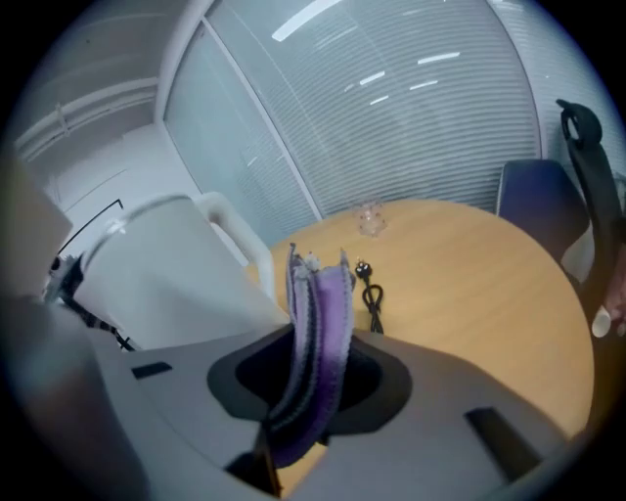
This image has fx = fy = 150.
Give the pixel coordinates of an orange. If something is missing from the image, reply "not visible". not visible
